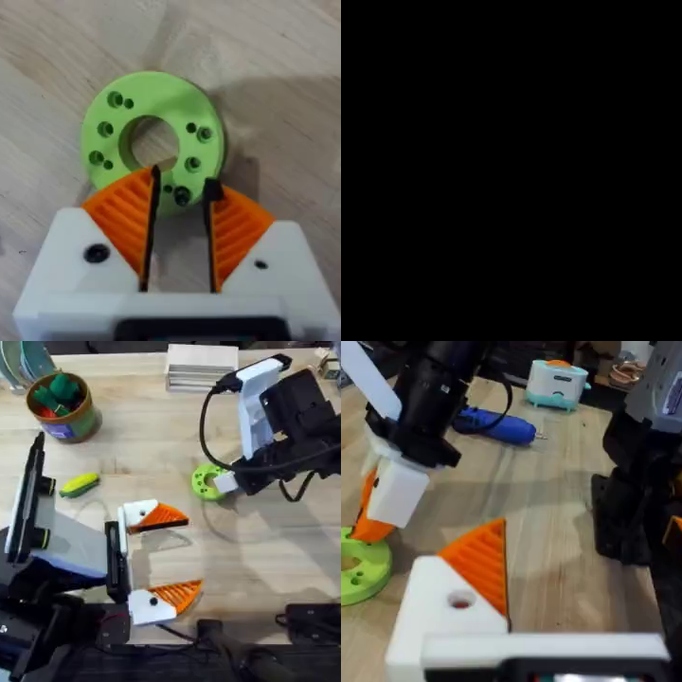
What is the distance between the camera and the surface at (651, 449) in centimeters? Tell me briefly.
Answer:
The surface at (651, 449) sits 41.0 centimetres from the camera.
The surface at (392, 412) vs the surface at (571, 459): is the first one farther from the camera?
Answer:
no
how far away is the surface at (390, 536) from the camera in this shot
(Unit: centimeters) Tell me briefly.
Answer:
The depth of the surface at (390, 536) is 38.3 centimetres.
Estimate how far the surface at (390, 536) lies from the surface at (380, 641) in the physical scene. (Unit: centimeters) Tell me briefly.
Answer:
Between the surface at (380, 641) and the surface at (390, 536), the distance is 12.9 centimetres.
